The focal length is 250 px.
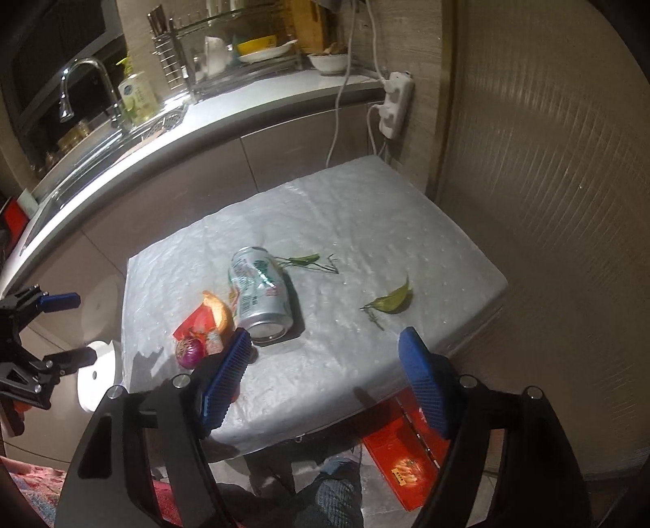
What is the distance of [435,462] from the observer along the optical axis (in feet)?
1.674

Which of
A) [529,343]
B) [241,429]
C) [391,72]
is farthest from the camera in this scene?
[391,72]

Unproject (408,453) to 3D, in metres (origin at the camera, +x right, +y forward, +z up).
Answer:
(0.243, 0.550, -0.541)

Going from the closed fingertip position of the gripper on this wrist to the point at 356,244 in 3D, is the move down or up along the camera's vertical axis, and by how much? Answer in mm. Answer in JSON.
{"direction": "up", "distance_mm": 70}

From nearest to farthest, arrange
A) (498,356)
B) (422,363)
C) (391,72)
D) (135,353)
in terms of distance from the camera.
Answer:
(422,363) → (135,353) → (391,72) → (498,356)

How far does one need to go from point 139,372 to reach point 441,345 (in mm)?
426

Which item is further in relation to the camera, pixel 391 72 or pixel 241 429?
pixel 391 72

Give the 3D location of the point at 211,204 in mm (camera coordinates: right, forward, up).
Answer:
(-262, 526, 145)

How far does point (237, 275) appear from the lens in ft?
0.968

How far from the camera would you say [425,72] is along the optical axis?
33.8cm

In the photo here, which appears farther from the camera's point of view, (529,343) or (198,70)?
(198,70)

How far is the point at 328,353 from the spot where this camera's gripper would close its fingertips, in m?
0.159

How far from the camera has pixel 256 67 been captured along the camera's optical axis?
0.558 meters

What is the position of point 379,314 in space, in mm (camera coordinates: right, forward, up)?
(67, 296, -57)

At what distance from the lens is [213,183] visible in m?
0.491

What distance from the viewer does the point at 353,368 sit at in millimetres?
262

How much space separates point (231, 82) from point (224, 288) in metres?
0.642

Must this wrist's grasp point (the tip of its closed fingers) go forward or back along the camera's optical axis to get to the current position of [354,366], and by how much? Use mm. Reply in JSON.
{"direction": "forward", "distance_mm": 134}

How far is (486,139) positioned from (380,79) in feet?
0.876

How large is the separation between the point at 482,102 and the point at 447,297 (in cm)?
28.7

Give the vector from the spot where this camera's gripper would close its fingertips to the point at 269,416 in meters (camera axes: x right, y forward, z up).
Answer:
(-0.062, 0.109, -0.129)

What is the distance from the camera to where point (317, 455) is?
2.471ft

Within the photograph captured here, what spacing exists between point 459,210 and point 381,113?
0.891ft

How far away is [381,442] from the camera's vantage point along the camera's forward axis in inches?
23.23

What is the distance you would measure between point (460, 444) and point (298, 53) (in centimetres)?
88.3

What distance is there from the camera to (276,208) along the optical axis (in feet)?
1.419

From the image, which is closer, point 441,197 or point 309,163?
point 441,197
